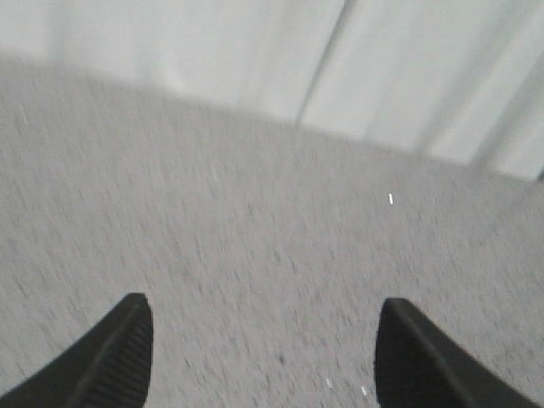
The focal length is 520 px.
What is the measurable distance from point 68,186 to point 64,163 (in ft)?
0.09

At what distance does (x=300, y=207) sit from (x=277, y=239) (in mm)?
57

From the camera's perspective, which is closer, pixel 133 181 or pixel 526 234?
pixel 133 181

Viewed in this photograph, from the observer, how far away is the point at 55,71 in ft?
1.52

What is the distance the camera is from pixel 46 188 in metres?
0.36

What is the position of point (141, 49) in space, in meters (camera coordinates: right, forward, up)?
(-0.125, 0.495, 0.147)

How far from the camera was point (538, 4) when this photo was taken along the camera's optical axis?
555 mm

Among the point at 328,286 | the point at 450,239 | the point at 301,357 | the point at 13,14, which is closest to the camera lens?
the point at 301,357

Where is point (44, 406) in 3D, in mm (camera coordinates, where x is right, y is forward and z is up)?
(-30, 71, -27)

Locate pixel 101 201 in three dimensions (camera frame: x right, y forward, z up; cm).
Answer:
(-12.0, 37.1, 0.2)

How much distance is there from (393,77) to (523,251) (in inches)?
9.12

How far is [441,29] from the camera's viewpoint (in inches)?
22.33

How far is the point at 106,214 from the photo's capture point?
36.3cm

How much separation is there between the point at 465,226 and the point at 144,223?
34.8cm

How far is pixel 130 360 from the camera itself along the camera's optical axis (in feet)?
0.31

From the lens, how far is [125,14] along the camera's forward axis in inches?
18.65

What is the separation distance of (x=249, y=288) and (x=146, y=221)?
0.09m

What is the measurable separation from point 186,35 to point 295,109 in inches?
5.68

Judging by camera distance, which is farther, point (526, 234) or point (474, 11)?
point (526, 234)

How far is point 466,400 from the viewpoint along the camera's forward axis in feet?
0.25

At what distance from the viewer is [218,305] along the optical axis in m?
0.34

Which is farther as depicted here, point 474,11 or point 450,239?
point 474,11

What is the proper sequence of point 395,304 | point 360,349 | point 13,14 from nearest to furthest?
point 395,304 → point 360,349 → point 13,14
